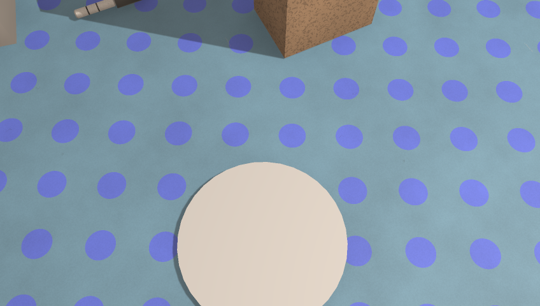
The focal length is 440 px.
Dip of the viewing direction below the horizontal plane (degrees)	65
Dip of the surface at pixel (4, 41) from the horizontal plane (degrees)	90
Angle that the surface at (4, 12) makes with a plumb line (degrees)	0
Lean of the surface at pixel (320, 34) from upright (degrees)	0
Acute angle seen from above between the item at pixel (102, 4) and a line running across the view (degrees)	25
